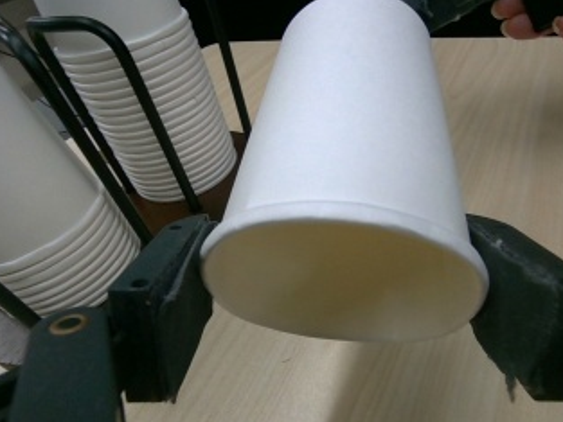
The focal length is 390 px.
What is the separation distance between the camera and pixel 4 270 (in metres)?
0.172

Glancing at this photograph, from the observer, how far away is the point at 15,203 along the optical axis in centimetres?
16.5

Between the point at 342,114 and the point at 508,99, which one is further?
the point at 508,99

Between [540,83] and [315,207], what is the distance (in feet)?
1.069

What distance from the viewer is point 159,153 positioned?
0.759ft

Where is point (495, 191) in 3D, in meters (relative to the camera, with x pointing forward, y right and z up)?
(0.222, 0.126, 0.012)

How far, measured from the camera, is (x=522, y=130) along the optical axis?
0.259 m

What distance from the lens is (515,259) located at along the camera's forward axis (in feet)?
0.226

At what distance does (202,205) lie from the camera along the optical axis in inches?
9.79

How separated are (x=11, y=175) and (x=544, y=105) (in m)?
0.330

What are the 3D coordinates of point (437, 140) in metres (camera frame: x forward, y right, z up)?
(0.079, 0.033, 0.015)

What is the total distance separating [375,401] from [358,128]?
122mm

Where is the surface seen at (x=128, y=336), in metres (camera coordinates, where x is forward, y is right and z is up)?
(0.069, -0.026, -0.022)

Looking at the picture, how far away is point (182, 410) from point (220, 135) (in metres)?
0.161

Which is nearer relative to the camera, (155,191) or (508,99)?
(155,191)

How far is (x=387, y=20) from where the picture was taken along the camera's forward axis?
0.312ft

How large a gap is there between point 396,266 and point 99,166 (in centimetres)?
16.0

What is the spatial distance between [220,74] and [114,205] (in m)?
0.275

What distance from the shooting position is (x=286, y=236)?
68 mm

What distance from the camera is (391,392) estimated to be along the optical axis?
15.2 cm

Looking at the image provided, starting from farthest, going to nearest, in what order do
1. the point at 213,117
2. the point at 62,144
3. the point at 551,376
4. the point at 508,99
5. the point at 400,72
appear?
the point at 508,99, the point at 213,117, the point at 62,144, the point at 400,72, the point at 551,376

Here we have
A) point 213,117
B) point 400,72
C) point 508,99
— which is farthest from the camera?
point 508,99

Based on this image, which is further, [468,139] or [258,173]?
[468,139]
